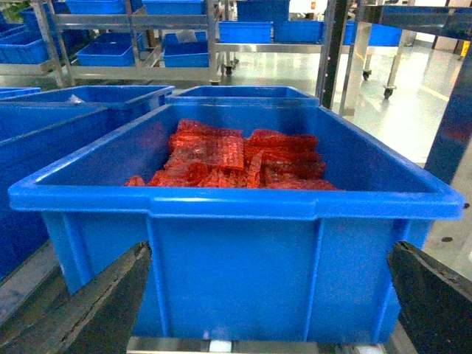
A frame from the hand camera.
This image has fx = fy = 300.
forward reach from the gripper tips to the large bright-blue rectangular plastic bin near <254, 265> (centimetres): 10
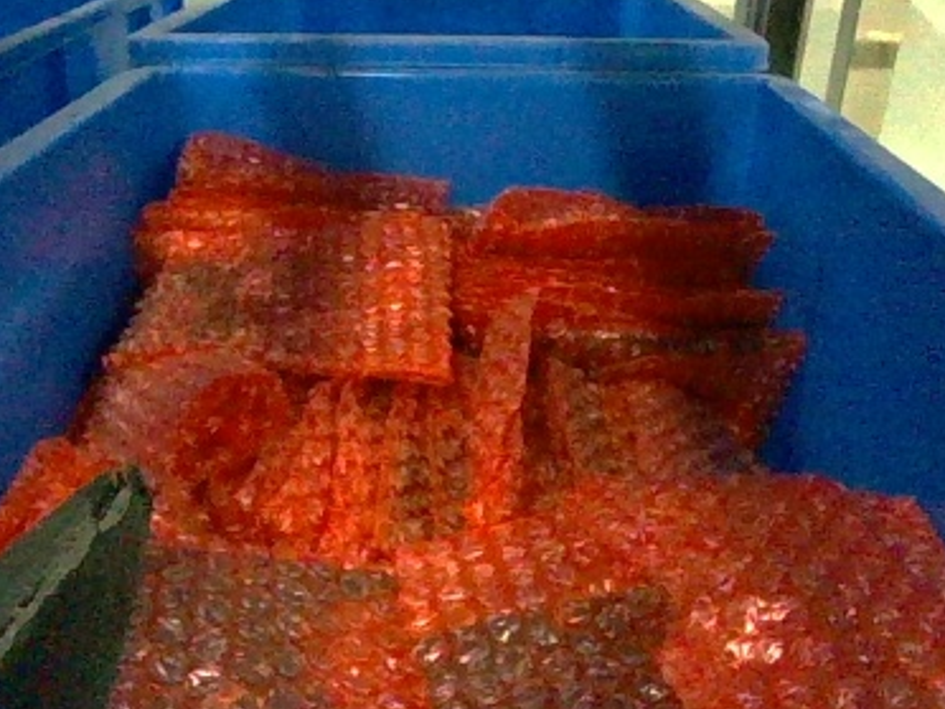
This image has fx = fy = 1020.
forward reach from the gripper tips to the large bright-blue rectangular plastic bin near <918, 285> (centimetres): 21
